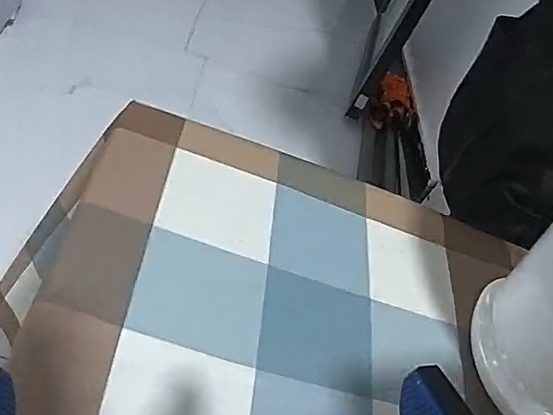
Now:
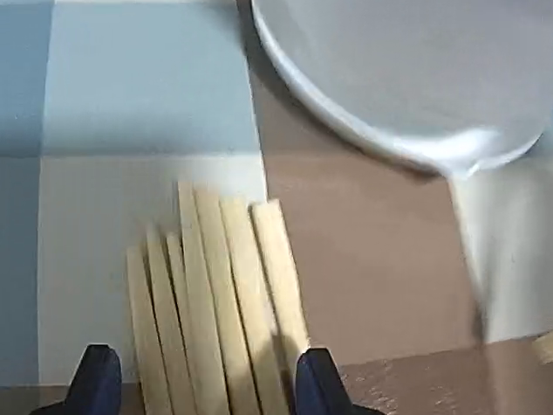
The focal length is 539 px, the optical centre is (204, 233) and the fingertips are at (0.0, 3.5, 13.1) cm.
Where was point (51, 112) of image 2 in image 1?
[375, 372]
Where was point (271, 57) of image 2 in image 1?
[481, 368]
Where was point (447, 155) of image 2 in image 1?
out of view
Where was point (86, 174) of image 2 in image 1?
[394, 413]
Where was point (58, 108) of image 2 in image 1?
[378, 371]
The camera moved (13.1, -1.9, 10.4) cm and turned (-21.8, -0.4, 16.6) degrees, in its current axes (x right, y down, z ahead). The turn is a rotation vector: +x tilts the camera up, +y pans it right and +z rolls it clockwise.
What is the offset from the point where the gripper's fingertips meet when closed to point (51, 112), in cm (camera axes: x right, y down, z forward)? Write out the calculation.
Match in image 1: (375, 372)
Lens distortion: too large to triangulate
Depth ≈ 14.7 cm
Right of the camera ≈ -4.4 cm
Down from the camera ≈ -3.5 cm
Offset = (right, down, depth) − fingertips = (-4.4, -3.5, 14.7) − (0.0, 3.5, 13.1) = (-4.4, -7.0, 1.6) cm
Between the fingers? no
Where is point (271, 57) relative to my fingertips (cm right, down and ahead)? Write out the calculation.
Match in image 1: (481, 368)
Lens distortion: too large to triangulate
Depth ≈ 15.2 cm
Right of the camera ≈ 2.0 cm
Down from the camera ≈ -5.2 cm
Offset = (right, down, depth) − fingertips = (2.0, -5.2, 15.2) − (0.0, 3.5, 13.1) = (2.0, -8.7, 2.1) cm
Between the fingers? no
